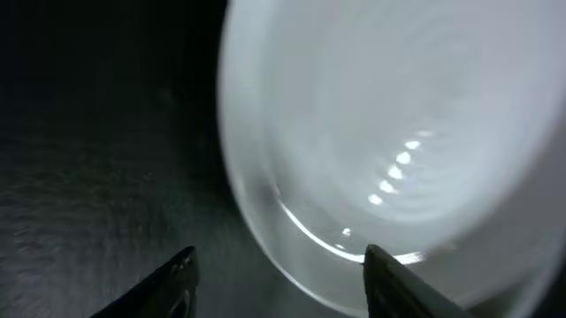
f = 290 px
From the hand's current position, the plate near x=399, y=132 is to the right.
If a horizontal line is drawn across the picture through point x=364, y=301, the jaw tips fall above it.
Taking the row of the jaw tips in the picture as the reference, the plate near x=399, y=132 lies above it.
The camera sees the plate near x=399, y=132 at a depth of 5 inches.
